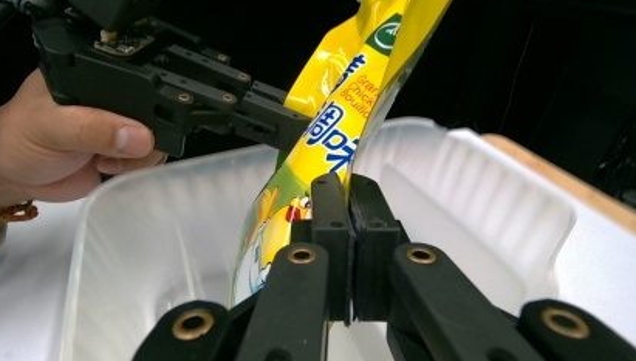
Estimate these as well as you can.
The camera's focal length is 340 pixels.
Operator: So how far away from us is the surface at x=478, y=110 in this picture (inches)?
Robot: 50.1
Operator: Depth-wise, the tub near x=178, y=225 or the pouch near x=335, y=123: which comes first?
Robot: pouch
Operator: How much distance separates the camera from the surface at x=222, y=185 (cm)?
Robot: 21.4
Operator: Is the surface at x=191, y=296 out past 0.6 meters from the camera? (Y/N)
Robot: N
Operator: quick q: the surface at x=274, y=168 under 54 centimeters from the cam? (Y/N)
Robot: Y
